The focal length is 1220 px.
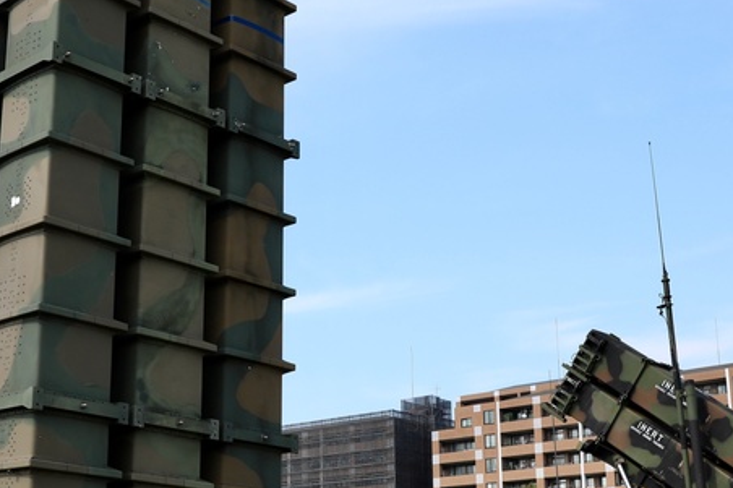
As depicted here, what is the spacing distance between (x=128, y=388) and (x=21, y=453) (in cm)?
104

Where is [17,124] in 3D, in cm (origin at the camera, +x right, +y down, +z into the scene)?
(-253, -88, 869)

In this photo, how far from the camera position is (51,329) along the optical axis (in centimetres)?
805

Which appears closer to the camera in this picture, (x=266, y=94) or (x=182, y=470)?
(x=182, y=470)

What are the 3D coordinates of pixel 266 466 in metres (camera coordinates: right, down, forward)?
(-0.78, 1.74, 9.51)

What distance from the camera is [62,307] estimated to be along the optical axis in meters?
8.12

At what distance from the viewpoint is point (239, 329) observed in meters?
9.49

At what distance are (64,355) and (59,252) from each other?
716 millimetres

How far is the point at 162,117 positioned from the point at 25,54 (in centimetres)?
115

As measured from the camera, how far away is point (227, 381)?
9305 millimetres

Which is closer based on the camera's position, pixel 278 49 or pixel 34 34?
pixel 34 34

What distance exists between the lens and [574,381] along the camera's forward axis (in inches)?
885

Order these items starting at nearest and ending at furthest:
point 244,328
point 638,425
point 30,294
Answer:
point 30,294 → point 244,328 → point 638,425

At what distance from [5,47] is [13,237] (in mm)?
1696

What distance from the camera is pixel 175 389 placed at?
8.86 metres

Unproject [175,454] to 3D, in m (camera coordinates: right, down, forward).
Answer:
(-1.38, 1.53, 8.73)

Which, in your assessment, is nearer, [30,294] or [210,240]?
[30,294]

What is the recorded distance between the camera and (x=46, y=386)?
7.93 metres

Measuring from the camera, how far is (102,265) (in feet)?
27.9

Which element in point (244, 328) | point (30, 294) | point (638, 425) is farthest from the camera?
point (638, 425)

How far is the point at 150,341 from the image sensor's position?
8758 millimetres

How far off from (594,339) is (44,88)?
51.3ft

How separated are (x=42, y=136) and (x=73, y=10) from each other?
1.03 m
